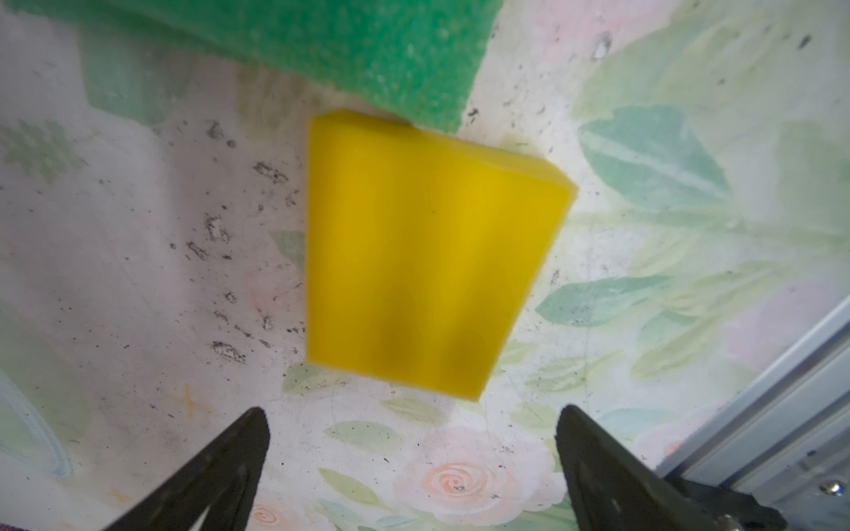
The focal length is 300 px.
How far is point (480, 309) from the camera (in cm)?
9.6
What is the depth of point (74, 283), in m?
0.147
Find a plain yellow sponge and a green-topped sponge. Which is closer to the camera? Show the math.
Plain yellow sponge: at (427, 257), depth ≈ 8.9 cm
Green-topped sponge: at (322, 41), depth ≈ 5.3 cm
Depths: 5.3 < 8.9
Closer: green-topped sponge
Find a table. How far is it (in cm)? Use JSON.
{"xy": [137, 275], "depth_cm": 14.0}
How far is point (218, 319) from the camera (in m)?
0.148
